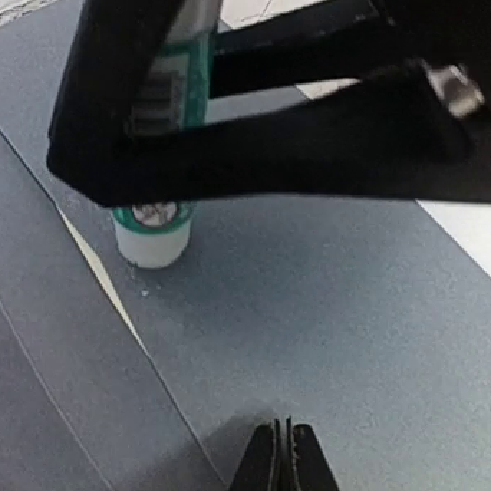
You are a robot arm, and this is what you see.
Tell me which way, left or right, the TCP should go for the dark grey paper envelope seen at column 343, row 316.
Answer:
right
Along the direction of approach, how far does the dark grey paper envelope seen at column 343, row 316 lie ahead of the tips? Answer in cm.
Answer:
3.0
